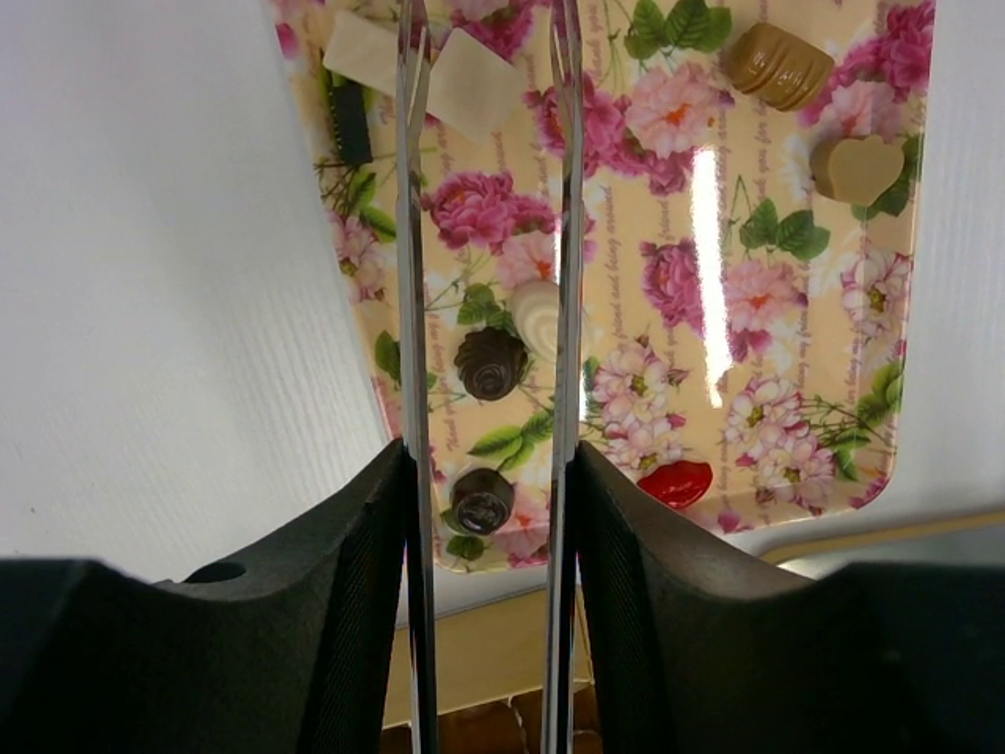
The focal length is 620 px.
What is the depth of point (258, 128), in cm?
22.0
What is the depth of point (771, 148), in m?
0.226
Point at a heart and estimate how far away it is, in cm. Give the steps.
Pixel: (861, 165)
Opposite edges: (857, 137), (857, 204)
Apparent size = 204 - 137 = 67 px
Actual size ~ 2.3 cm
Depth = focal length * actual size / apparent size = 620 * 2.3 / 67 = 21.3 cm
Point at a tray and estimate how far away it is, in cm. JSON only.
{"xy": [738, 314], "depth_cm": 25.1}
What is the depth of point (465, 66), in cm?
20.4
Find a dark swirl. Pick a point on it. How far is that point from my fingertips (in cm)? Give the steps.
Where the fingertips would meet: at (490, 456), depth ~ 14.9 cm
Dark swirl: at (490, 362), depth ~ 24.0 cm
Ahead = object depth - fingertip depth = 24.0 - 14.9 = 9.1 cm
Right of the fingertips ~ -0.2 cm
Down from the fingertips ~ -2.5 cm
Total distance = sqrt(ahead**2 + right**2 + down**2) = sqrt(9.1**2 + (-0.2)**2 + (-2.5)**2) = 9.4 cm
